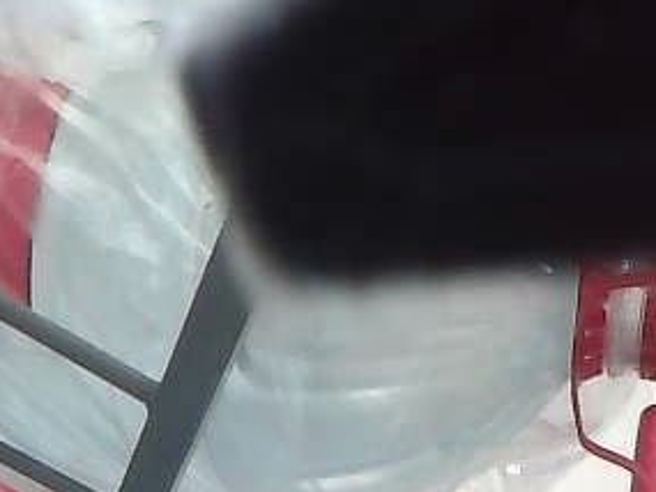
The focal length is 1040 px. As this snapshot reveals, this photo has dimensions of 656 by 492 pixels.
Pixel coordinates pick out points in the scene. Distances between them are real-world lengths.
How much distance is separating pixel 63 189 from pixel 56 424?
0.111 meters

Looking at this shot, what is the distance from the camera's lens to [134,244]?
0.416m

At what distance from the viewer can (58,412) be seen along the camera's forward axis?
459 mm

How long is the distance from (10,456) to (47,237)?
12.2 cm

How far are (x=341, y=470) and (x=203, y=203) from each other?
126mm

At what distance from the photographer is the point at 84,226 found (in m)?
0.426

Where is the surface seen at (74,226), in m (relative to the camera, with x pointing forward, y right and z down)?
(0.428, -0.105, -0.009)

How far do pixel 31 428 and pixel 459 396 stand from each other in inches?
7.75

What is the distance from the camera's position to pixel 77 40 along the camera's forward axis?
1.279ft

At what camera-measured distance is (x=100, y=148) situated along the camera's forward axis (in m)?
0.436

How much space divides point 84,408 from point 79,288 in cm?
6.1

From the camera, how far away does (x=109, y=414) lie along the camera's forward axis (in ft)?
1.460

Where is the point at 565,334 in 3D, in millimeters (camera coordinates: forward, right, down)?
(451, 98, 38)

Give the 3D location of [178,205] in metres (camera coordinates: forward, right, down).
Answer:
(0.417, -0.060, -0.016)

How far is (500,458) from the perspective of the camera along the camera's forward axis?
47.3 cm

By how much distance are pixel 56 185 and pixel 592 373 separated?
0.242 meters

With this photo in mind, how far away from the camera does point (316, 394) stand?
0.418 metres

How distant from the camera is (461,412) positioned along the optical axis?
1.450 ft
